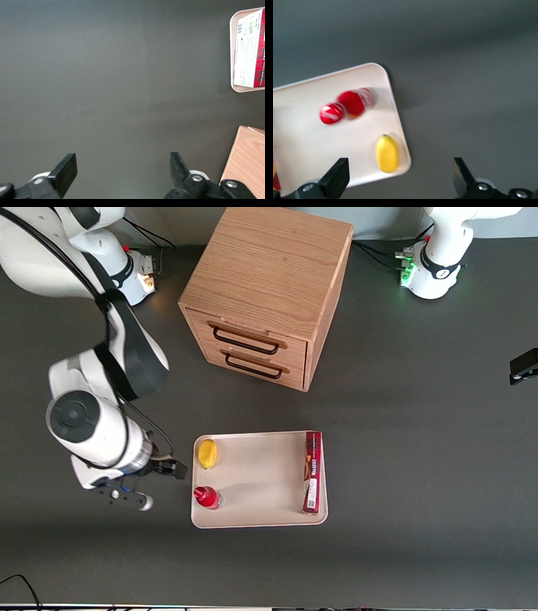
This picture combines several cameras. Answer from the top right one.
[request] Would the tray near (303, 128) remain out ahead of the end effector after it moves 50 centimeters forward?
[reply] no
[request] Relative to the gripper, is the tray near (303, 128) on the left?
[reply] yes
